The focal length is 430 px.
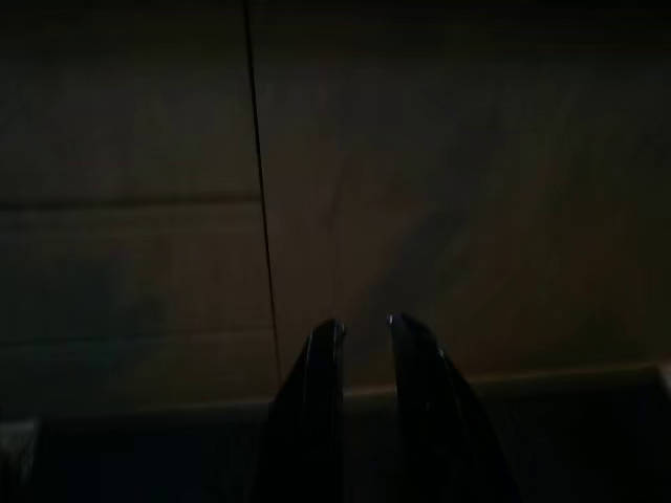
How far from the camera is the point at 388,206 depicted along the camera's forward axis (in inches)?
16.89

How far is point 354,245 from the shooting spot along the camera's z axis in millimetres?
462

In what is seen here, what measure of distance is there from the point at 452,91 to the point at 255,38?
161 millimetres

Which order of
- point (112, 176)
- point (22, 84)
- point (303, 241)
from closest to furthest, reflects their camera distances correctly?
point (22, 84)
point (112, 176)
point (303, 241)

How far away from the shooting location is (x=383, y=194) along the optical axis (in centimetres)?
41.7

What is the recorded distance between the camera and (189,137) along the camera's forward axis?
13.76 inches

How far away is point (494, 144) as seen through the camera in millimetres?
391

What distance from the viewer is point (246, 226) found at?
16.84 inches

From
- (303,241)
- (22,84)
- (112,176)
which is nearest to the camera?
(22,84)

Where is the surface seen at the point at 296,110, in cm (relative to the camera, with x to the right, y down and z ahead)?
(-3.6, -11.3, 34.4)

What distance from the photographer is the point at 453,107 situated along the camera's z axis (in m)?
0.359

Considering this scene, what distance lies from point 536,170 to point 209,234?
0.331 metres

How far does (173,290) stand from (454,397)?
460 millimetres

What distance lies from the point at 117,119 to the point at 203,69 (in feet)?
0.268

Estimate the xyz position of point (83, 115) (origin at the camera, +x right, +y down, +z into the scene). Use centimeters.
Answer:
(-19.8, -10.3, 32.5)

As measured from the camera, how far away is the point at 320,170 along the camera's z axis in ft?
1.276

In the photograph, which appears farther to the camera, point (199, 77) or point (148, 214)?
point (148, 214)

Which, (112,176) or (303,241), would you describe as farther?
(303,241)

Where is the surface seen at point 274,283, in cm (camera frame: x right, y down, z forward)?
(-7.7, 3.8, 49.1)

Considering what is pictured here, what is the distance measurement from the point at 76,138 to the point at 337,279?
0.288 m

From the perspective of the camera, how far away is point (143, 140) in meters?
0.346

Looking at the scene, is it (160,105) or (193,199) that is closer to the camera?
(160,105)

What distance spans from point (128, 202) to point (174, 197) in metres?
0.042
